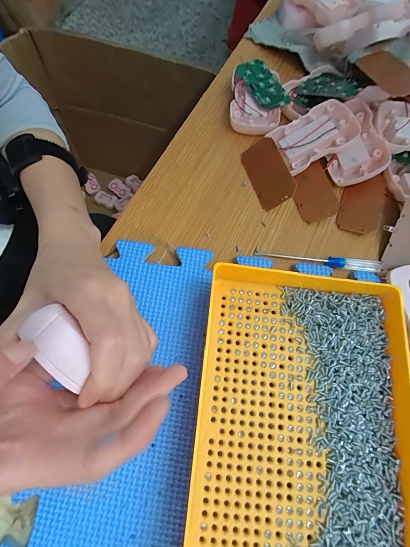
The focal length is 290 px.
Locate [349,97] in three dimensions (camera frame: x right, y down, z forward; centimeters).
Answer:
(15.1, -18.3, 29.9)

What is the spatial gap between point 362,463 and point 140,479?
15.5cm

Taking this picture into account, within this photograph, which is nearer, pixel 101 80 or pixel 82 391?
pixel 82 391

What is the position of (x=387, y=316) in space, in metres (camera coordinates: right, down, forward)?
(0.146, 0.035, 0.230)

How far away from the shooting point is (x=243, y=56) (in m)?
0.363

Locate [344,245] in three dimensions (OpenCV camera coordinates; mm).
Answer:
(141, -28, 289)

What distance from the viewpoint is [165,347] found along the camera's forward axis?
9.20 inches

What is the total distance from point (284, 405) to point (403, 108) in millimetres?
321

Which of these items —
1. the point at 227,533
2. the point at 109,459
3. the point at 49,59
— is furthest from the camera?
the point at 49,59

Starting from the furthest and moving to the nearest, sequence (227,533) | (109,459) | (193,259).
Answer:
1. (193,259)
2. (227,533)
3. (109,459)

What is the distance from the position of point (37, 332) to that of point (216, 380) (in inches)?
5.02

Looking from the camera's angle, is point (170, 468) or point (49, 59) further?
point (49, 59)

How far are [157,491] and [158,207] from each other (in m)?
0.235

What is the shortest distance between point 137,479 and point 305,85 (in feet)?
1.366

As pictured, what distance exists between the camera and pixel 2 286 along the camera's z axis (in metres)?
0.281

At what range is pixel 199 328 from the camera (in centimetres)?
23.9

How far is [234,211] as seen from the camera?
0.291m

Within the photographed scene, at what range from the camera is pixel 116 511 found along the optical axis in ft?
0.641

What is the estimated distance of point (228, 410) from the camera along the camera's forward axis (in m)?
0.211

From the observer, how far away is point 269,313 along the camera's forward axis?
0.236m

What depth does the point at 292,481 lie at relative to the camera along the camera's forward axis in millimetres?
198

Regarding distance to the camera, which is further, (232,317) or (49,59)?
(49,59)

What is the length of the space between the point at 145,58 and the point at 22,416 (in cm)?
80.7
